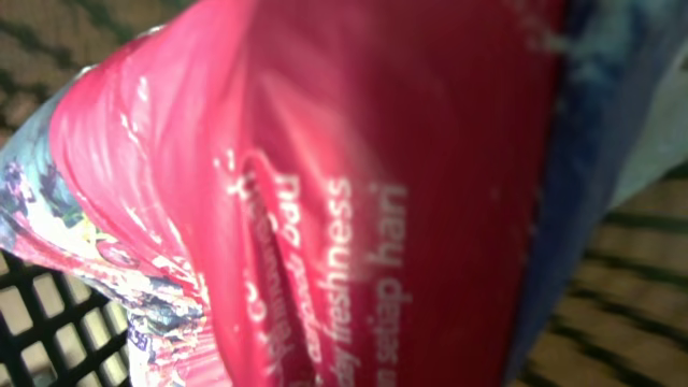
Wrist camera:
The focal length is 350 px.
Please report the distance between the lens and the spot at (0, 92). 20.1 cm.
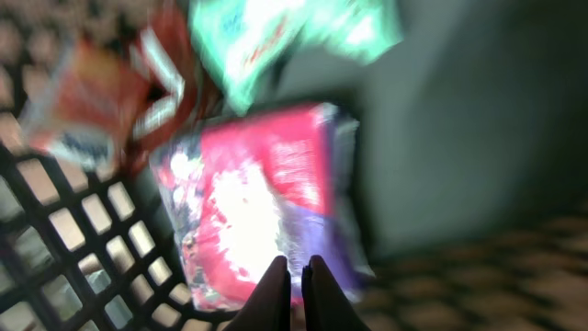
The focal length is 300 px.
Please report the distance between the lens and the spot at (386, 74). 20.5 cm.
